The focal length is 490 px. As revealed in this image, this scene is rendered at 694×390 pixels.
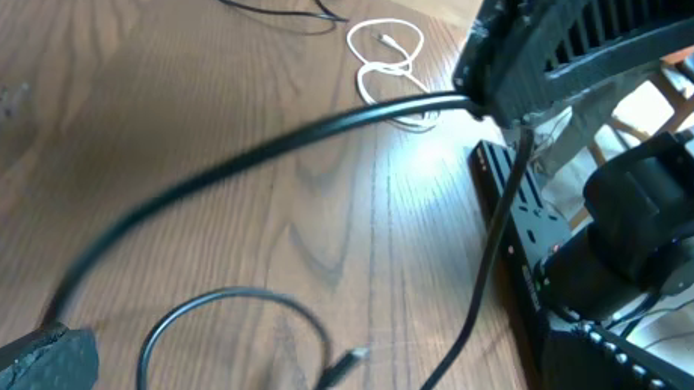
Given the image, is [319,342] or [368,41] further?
[368,41]

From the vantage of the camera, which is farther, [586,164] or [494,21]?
[586,164]

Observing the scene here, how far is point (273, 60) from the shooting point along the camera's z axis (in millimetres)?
531

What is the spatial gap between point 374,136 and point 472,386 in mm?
260

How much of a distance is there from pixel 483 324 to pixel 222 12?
1.427ft

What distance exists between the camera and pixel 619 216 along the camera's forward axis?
13.14 inches

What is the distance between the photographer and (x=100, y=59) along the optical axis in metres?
0.42

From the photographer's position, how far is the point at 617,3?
0.12 metres

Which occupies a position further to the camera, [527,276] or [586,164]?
[586,164]

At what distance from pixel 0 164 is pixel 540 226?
17.48 inches

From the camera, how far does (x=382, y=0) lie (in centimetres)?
77.9

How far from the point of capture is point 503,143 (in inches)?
24.20

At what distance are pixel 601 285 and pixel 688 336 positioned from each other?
204.2 centimetres

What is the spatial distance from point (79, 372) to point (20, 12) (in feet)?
1.50

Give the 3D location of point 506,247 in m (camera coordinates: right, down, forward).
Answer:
(0.146, 0.048, 0.460)

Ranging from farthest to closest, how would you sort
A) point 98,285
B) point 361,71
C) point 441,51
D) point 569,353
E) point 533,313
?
point 441,51, point 361,71, point 533,313, point 98,285, point 569,353

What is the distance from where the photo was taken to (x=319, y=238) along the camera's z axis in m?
0.39

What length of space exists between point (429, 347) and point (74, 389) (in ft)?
1.00

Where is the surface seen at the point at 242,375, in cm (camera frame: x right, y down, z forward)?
(-6.2, 10.6, 28.8)

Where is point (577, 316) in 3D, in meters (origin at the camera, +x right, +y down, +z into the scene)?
(0.178, 0.095, 0.390)

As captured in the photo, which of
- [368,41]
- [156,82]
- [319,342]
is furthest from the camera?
[368,41]

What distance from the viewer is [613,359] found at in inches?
3.17

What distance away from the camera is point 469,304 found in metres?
0.41
